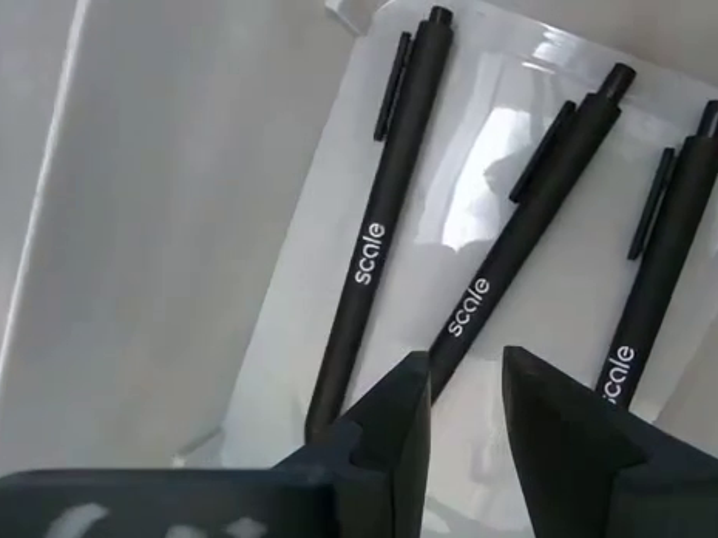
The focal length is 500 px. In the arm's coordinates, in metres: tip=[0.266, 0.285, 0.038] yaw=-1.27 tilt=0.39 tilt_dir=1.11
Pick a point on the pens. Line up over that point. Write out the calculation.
Pens: at (366, 265)
Going straight down, the gripper lands at: (492, 335)
Gap right in the picture ≈ -0.036 m
Gap up in the picture ≈ 0.021 m
Picture right, in the arm's axes = (cos(yaw), sin(yaw)) = (cos(-1.27), sin(-1.27)) = (0.296, -0.955)
Picture up, in the arm's axes = (-sin(yaw), cos(yaw)) = (0.955, 0.296)
Move = gap right × picture right + gap up × picture up = -0.036 × (0.296, -0.955) + 0.021 × (0.955, 0.296) = (0.009, 0.041) m
Goal = tip + move = (0.266, 0.285) + (0.009, 0.041) = (0.275, 0.326) m
Length of the move = √(0.009² + 0.041²) = 0.042 m
Lined up before the move (within 0.02 m)? 0.042 ≥ 0.02, so no
